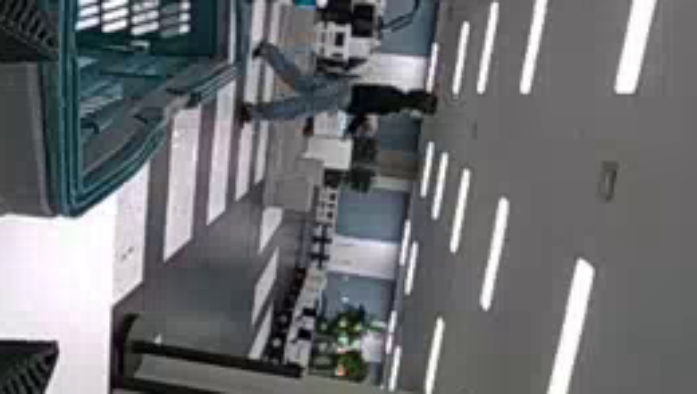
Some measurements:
How far into the scene is the point at (25, 320), counting from the camera?
Answer: Approx. 0.48 m
The point at (280, 389) and the point at (561, 215): which is further from the camera?
Answer: The point at (561, 215)
What's the depth to the point at (221, 22)?
Answer: Approx. 0.46 m
